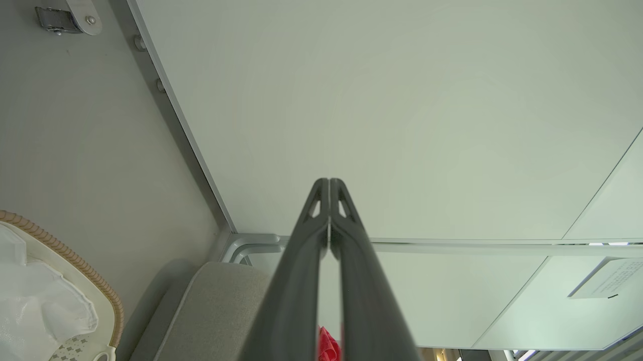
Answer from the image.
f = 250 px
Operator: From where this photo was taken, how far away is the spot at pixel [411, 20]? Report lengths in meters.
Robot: 0.441
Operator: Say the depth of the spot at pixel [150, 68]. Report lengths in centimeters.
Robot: 60.2
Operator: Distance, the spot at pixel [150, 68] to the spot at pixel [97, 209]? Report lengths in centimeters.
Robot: 36.6
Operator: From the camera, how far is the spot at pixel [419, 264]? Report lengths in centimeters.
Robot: 88.5
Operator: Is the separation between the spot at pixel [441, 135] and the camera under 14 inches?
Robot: no
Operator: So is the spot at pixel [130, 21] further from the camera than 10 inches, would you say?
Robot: yes
